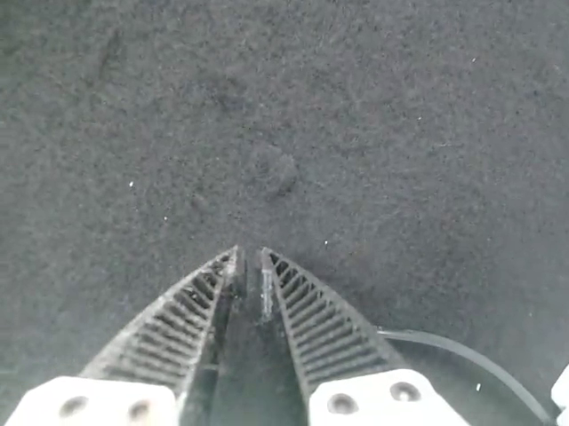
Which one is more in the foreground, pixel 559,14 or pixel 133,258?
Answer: Pixel 133,258
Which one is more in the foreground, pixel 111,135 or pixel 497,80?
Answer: Pixel 111,135
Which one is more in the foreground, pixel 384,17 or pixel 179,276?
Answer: Pixel 179,276
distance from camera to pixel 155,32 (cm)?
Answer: About 15.0 centimetres
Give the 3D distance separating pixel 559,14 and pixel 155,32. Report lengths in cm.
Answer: About 18.0 centimetres
